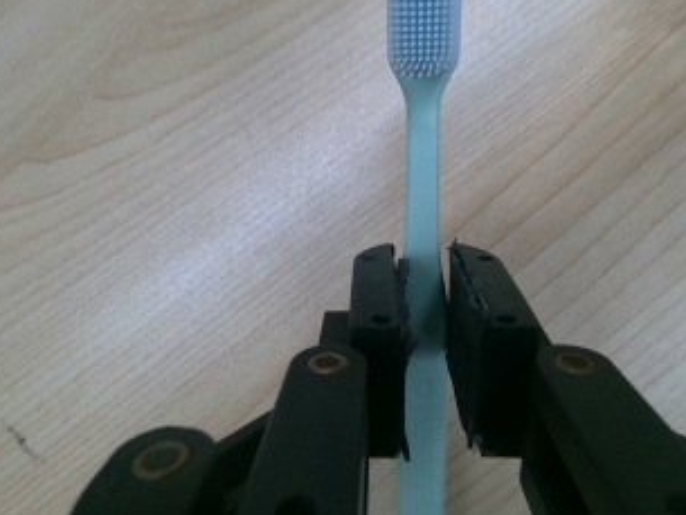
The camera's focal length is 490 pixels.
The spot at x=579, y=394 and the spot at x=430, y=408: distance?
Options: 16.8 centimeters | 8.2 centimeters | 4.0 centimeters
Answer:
4.0 centimeters
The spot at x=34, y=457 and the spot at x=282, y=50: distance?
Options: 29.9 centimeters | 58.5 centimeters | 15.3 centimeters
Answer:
15.3 centimeters
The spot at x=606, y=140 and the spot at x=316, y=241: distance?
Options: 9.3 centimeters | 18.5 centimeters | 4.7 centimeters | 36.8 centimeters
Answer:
9.3 centimeters
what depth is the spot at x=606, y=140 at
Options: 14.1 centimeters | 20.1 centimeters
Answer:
14.1 centimeters
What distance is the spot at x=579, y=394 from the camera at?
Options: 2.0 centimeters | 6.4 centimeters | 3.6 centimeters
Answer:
6.4 centimeters
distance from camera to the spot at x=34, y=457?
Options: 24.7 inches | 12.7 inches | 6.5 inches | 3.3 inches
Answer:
6.5 inches
